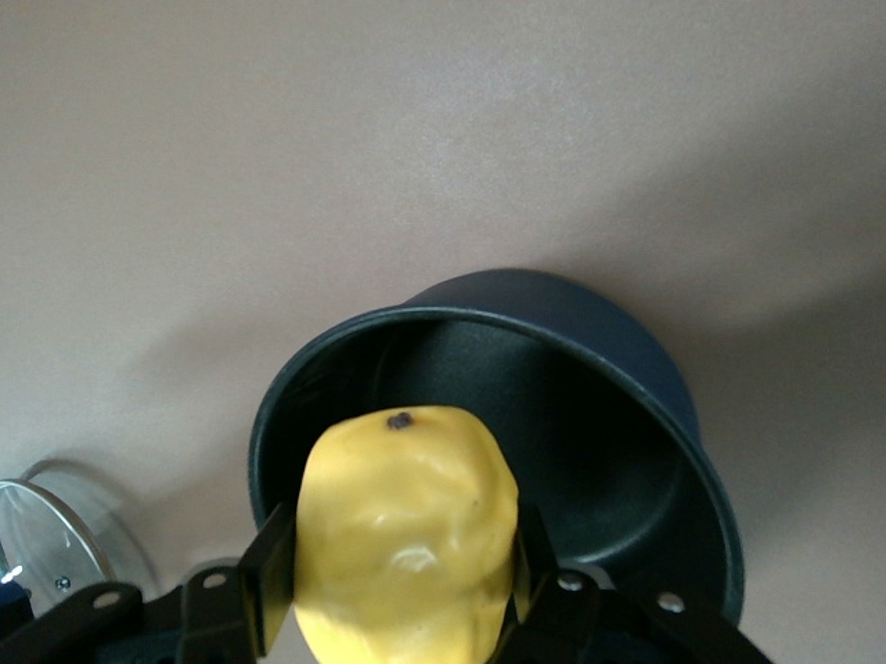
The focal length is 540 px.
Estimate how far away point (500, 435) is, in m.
0.241
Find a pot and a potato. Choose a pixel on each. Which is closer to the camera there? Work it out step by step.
Pot: pixel (582, 415), depth ≈ 22.5 cm
Potato: pixel (403, 533), depth ≈ 12.9 cm
Compare the depths: 12.9 < 22.5
Answer: potato
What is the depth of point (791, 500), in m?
0.215
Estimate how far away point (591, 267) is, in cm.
21.7
